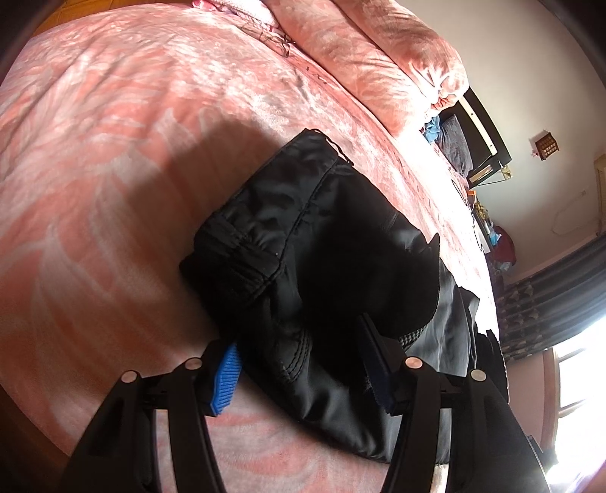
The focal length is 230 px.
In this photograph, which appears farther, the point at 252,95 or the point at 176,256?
the point at 252,95

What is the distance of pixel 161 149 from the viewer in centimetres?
12.6

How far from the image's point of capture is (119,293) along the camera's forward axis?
8.6 centimetres

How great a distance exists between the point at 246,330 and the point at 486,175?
7.375 feet

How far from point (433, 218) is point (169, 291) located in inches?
19.45

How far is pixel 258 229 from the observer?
107mm

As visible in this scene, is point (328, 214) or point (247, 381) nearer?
point (247, 381)

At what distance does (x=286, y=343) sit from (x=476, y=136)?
2097 millimetres

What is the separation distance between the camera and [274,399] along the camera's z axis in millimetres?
107

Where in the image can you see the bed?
(113, 133)

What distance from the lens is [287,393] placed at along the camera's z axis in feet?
0.330

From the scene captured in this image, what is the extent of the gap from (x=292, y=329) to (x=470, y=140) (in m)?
2.065

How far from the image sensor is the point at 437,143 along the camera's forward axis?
1.213 m

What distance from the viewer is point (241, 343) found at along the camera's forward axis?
9.7 centimetres

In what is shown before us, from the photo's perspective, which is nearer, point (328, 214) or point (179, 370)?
point (179, 370)

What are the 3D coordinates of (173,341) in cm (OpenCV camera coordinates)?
(-6.2, 4.0, 9.5)

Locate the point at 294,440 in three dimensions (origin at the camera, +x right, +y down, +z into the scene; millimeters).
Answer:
(-5, 103, 102)

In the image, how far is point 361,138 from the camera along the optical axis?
0.354 meters
